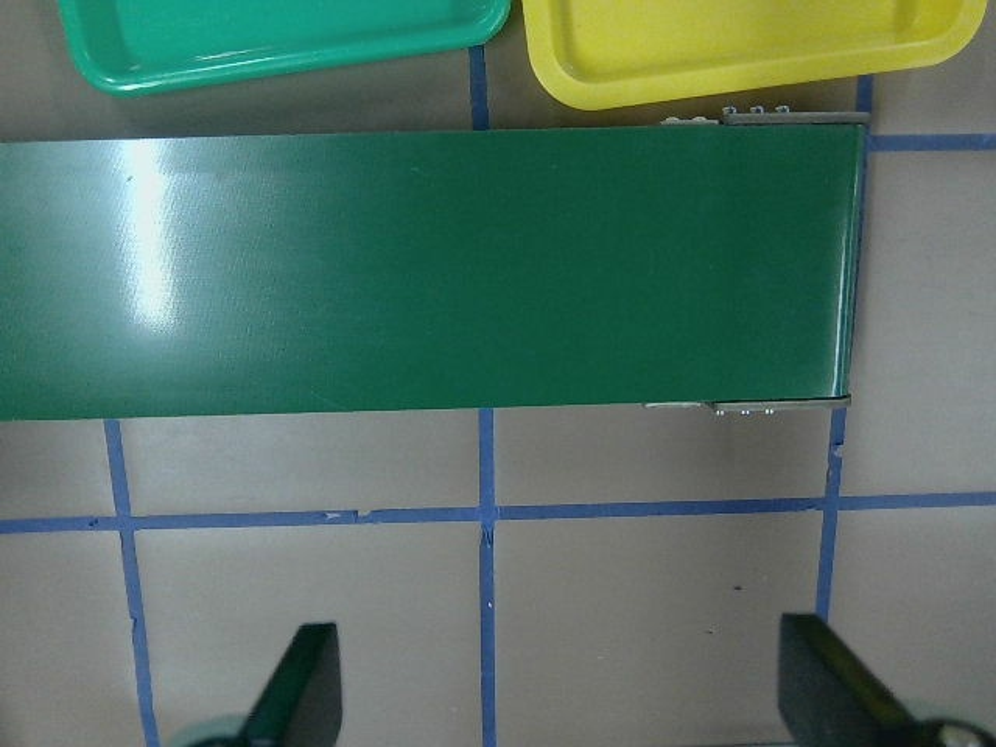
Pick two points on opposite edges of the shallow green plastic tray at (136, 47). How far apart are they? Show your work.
Real size ≈ 21.8 cm
Edges: (70, 48), (459, 48)
Size in pixels = 459 - 70 = 389 px
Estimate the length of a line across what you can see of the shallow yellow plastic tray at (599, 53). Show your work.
Real size ≈ 24.4 cm
Edges: (529, 54), (954, 54)
Size in pixels = 954 - 529 = 425 px
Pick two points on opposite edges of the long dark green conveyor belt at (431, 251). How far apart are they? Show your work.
Real size ≈ 14.6 cm
Edges: (428, 134), (435, 406)
Size in pixels = √((435 - 428)² + (406 - 134)²) = 272 px
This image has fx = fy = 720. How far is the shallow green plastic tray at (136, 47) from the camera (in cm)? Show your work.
Distance = focal length × real size / size in pixels = 720 × 21.8 / 389 = 40.3 cm
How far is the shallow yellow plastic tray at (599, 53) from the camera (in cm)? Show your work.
Distance = focal length × real size / size in pixels = 720 × 24.4 / 425 = 41.3 cm
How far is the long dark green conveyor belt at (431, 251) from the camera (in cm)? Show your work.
Distance = focal length × real size / size in pixels = 720 × 14.6 / 272 = 38.6 cm
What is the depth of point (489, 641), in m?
0.517
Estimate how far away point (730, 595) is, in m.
0.514
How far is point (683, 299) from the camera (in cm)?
39.8
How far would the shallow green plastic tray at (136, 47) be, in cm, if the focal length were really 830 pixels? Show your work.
Distance = focal length × real size / size in pixels = 830 × 21.8 / 389 = 46.5 cm
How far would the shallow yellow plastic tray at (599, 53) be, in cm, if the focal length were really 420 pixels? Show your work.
Distance = focal length × real size / size in pixels = 420 × 24.4 / 425 = 24.1 cm
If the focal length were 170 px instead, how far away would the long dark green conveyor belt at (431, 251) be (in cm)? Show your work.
Distance = focal length × real size / size in pixels = 170 × 14.6 / 272 = 9.1 cm
